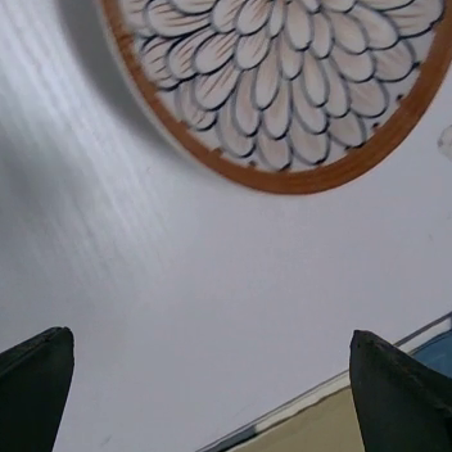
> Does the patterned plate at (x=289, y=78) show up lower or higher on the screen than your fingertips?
higher
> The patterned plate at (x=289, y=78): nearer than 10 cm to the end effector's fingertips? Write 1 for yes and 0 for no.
0
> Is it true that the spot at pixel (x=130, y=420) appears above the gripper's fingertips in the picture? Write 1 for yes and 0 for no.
0
